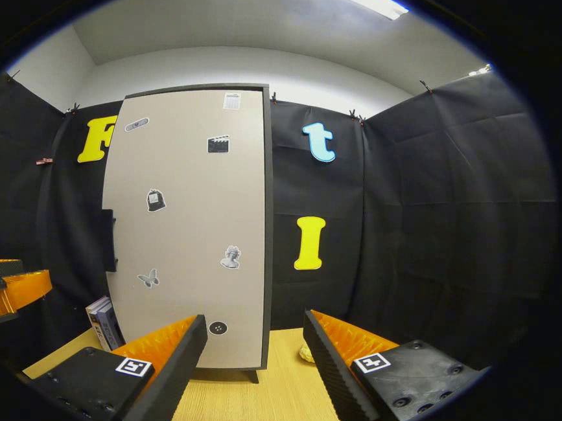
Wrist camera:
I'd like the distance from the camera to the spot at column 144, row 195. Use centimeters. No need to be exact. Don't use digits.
Thirty-three centimetres

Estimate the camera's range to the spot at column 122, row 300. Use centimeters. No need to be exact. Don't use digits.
Thirty-one centimetres

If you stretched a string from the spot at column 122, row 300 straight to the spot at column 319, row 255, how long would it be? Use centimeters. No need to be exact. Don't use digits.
Eighty-three centimetres

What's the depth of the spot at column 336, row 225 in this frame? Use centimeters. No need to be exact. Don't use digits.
Ninety-eight centimetres

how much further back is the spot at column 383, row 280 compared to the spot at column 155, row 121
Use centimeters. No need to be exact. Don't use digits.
Fifty centimetres

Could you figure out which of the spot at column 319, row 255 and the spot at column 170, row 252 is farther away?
The spot at column 319, row 255

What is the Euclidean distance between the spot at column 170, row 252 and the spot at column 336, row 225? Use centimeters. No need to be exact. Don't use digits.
Eighty centimetres

